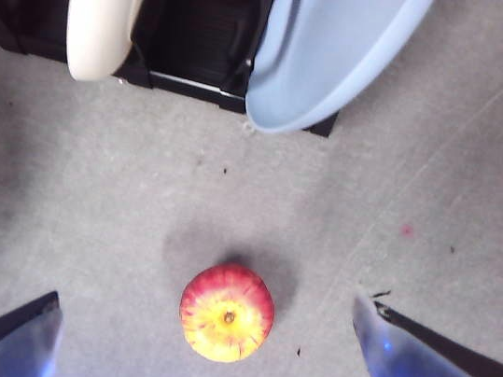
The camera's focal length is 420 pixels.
Quick check: width of the apple, in cm? Digits only. 7
The apple is how far from the camera, in cm? Digits only. 30
